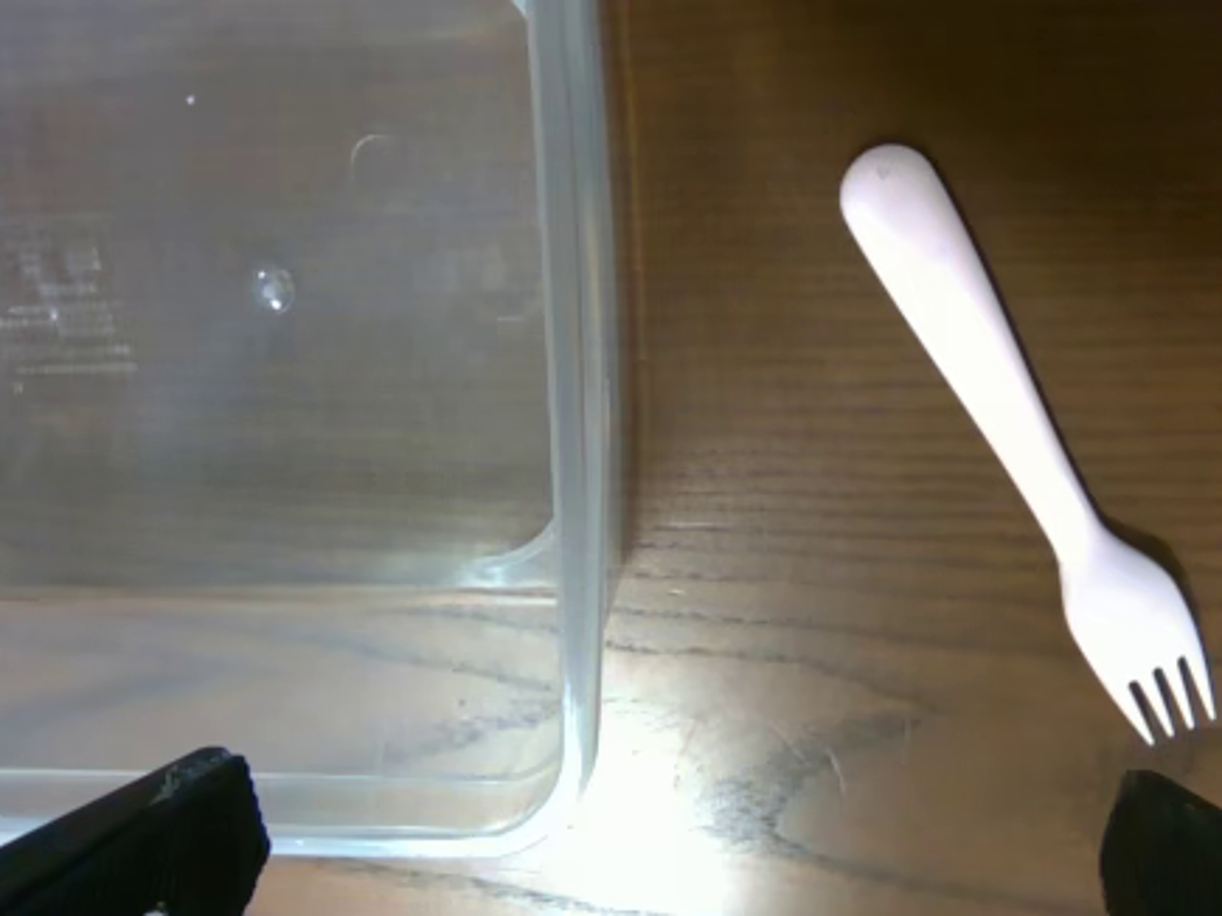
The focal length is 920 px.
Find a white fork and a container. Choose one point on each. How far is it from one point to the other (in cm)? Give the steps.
White fork: at (1130, 616), depth ≈ 21.3 cm
Container: at (200, 495), depth ≈ 24.3 cm
Gap in the image plane ≈ 23.5 cm
Depth gap = 24.3 - 21.3 = 3.0 cm
Distance = √(gap in the image plane² + depth gap²) = √(23.5² + 3.0²) = 23.7 cm
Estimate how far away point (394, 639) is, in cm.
24.5
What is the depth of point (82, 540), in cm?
24.9
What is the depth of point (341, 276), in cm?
22.6
